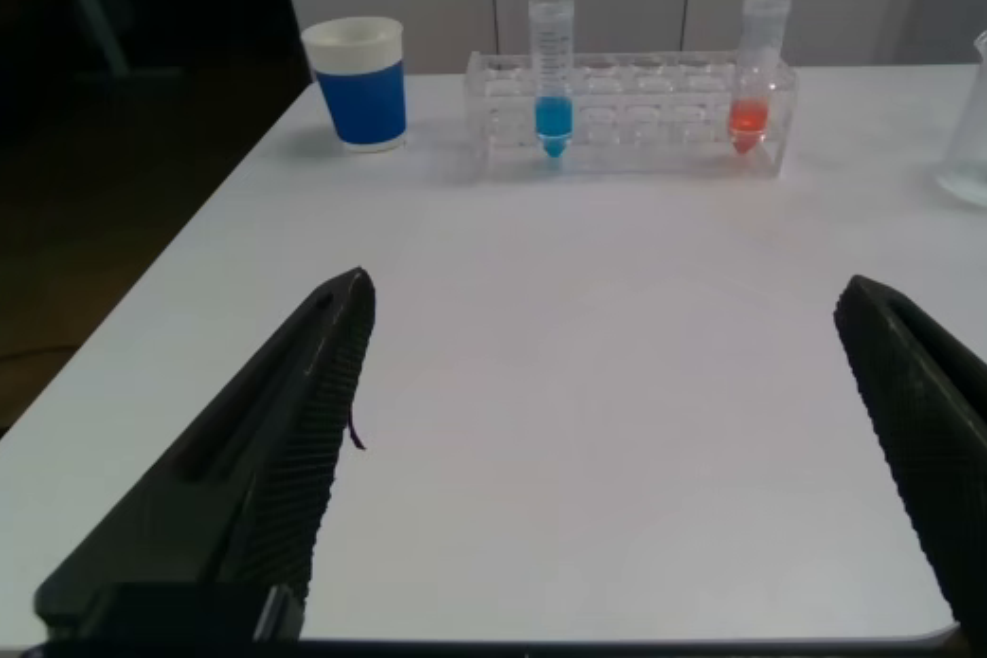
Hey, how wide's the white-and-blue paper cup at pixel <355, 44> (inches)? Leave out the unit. 2.5
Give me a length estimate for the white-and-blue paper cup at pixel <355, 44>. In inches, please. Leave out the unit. 4.2
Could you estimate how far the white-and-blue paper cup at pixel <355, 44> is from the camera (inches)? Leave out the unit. 17.8
